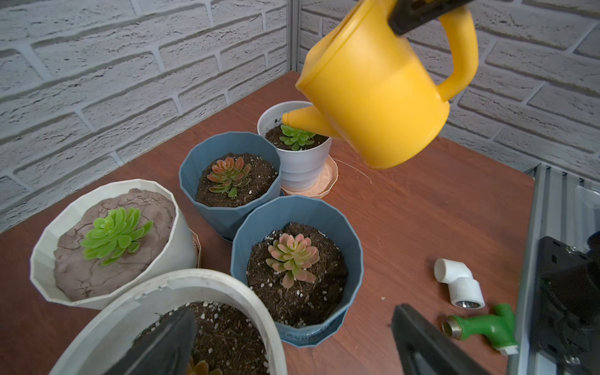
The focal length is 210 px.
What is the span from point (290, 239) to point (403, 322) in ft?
0.574

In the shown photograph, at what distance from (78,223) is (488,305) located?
0.564m

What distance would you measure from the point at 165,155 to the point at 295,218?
36.9 centimetres

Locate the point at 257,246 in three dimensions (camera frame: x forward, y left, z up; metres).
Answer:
(0.275, 0.049, -0.064)

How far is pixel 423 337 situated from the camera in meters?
0.074

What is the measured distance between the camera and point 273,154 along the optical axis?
0.314 meters

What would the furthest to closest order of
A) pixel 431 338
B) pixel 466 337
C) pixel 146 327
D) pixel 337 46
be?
1. pixel 466 337
2. pixel 146 327
3. pixel 337 46
4. pixel 431 338

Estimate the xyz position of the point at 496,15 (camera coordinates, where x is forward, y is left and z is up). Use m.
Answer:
(0.406, -0.388, 0.323)

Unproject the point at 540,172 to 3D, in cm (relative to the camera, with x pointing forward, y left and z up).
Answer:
(47.9, -56.0, 4.5)

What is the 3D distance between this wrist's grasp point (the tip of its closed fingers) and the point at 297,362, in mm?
225

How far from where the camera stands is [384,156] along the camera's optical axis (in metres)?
0.180

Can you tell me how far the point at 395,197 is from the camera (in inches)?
16.50

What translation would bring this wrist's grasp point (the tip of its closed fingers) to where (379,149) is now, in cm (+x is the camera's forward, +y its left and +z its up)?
(8.2, -7.1, 8.5)

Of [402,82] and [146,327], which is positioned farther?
[146,327]

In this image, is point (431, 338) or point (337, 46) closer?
point (431, 338)

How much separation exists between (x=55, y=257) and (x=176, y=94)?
0.399m

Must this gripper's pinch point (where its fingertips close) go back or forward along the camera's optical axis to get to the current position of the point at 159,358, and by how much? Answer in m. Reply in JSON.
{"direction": "back", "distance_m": 0.023}

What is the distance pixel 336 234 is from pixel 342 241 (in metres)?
0.012

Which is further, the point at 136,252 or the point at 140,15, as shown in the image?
the point at 140,15

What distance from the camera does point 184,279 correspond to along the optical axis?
0.186m

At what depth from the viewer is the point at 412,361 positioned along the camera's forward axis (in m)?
0.082

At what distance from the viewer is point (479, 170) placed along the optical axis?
474mm

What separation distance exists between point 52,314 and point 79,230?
14.6 cm

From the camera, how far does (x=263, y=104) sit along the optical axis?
2.020 ft

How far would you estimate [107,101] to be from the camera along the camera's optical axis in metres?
0.411

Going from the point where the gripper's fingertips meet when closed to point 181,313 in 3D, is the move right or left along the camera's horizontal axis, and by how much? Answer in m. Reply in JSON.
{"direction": "left", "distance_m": 0.047}

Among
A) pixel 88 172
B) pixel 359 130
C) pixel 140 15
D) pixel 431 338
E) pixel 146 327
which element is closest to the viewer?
pixel 431 338
